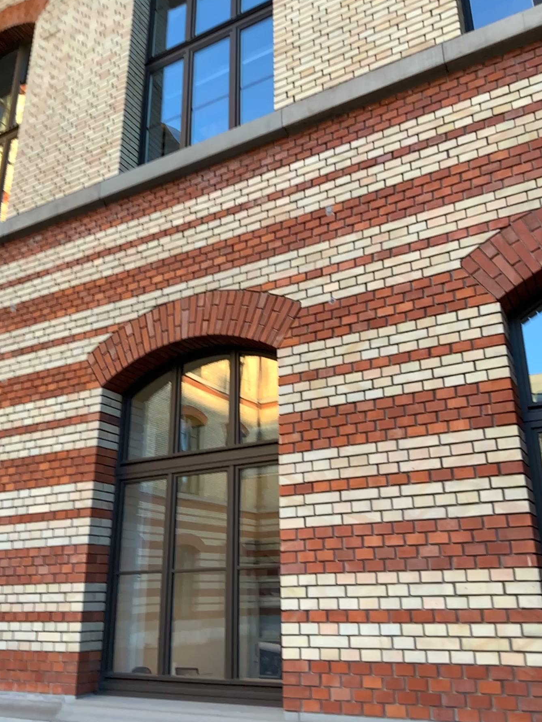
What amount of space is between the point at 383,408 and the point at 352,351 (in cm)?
48

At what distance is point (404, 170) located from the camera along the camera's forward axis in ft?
15.2

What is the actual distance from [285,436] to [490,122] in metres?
2.55

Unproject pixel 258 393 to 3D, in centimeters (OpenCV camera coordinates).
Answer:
(-10, 25, 493)

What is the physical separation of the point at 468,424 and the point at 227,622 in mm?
2212

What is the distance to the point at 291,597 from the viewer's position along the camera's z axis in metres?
4.04

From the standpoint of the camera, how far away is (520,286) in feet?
13.1

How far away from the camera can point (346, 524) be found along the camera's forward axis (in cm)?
403

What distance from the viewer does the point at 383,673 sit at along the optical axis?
3.65 m

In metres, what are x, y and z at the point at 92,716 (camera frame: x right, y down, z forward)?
(-1.20, 2.39, 4.37)

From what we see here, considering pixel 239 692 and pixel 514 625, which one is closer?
pixel 514 625

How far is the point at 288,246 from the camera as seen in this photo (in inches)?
194

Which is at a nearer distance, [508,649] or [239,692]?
[508,649]

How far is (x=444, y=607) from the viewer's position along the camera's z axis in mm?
3603

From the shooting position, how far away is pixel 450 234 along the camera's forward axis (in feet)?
14.1

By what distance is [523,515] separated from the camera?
3.53 m

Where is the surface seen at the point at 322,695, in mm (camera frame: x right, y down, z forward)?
(300, 1966, 3799)

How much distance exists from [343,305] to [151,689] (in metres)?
3.19

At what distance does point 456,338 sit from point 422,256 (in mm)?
646

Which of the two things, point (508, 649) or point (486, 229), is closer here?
point (508, 649)

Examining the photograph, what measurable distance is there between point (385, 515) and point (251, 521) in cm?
118
